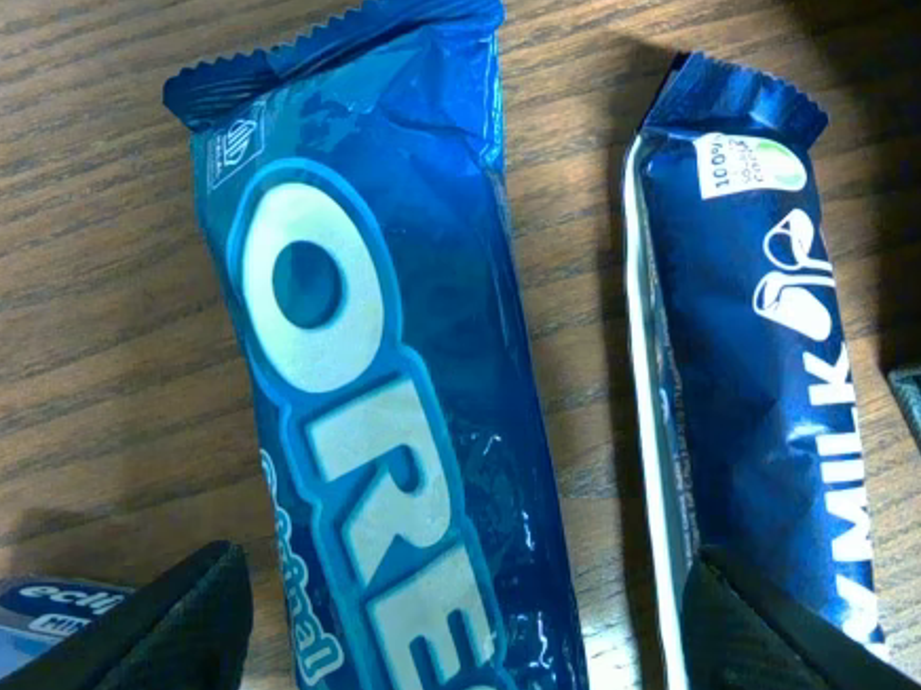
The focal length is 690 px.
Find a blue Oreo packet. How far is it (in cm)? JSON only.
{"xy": [345, 123], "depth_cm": 9.3}
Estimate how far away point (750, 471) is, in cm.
10.4
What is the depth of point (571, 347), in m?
0.130
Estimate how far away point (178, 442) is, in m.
0.126
